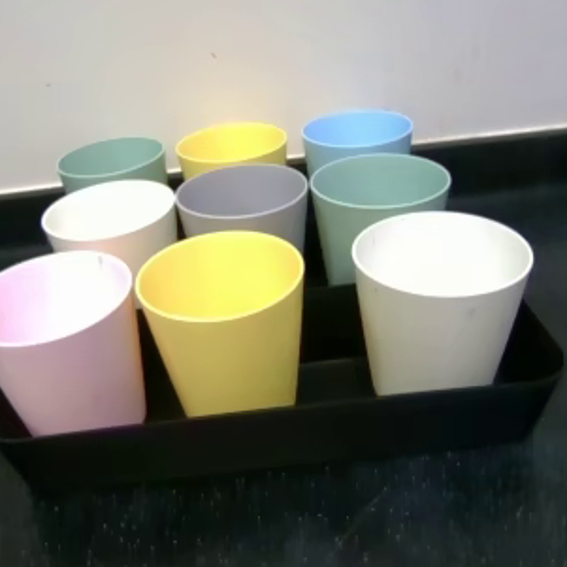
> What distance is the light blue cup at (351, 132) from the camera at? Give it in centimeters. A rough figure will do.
It's 42 cm away.
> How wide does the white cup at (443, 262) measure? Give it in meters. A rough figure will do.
I'd estimate 0.07 m.
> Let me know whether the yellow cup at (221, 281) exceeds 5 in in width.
no
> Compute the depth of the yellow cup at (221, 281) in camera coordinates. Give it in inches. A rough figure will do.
12 in or so.
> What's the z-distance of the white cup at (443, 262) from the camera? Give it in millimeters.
296 mm from the camera.
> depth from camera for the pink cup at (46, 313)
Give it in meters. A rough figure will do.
It's about 0.29 m away.
